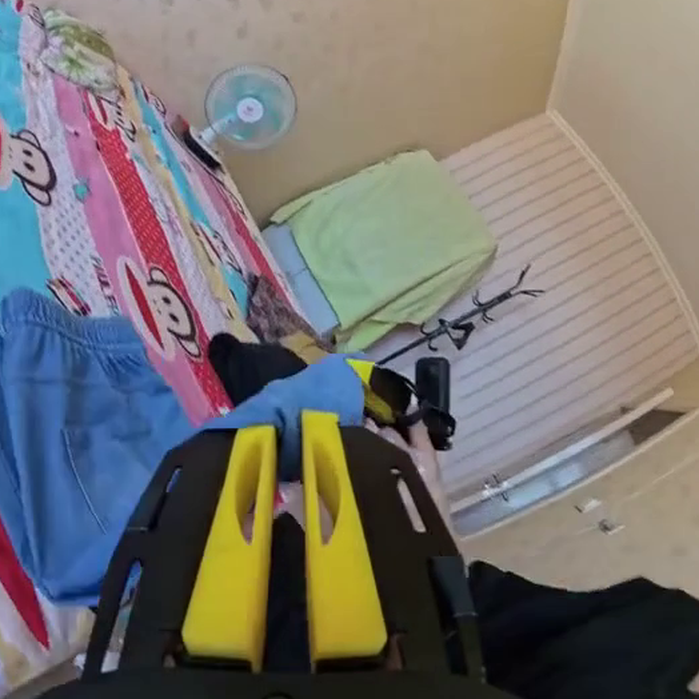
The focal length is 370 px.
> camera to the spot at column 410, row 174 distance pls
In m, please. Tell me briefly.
Roughly 2.37 m.
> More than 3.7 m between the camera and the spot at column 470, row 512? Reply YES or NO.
NO
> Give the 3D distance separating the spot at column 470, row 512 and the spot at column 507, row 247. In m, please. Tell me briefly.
About 1.70 m apart.
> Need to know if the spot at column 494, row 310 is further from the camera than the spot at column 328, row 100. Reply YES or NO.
YES
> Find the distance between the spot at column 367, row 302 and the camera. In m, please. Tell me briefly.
Somewhere near 2.30 m.
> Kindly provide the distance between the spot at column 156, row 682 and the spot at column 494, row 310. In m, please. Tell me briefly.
Approximately 2.57 m.
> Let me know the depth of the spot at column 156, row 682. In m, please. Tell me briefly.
Approximately 0.04 m.
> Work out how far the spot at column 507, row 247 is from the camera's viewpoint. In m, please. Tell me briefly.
Estimated at 2.41 m.
